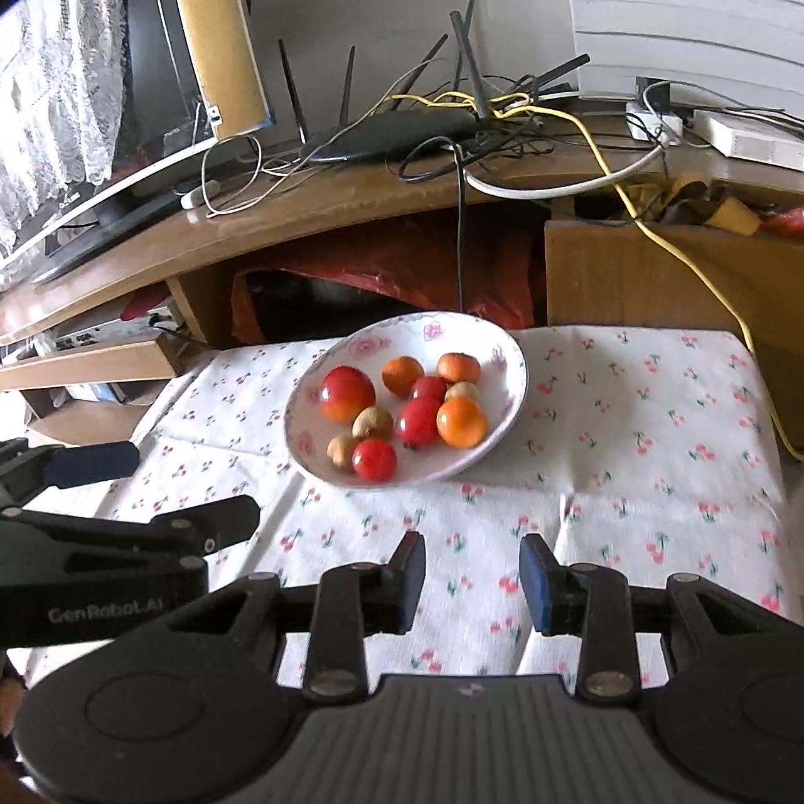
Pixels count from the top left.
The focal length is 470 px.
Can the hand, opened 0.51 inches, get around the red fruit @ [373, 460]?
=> no
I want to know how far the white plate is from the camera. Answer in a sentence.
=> The white plate sits 14.9 inches from the camera.
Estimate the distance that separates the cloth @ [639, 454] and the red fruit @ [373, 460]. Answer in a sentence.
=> Going straight from the cloth @ [639, 454] to the red fruit @ [373, 460] covers 6.6 inches.
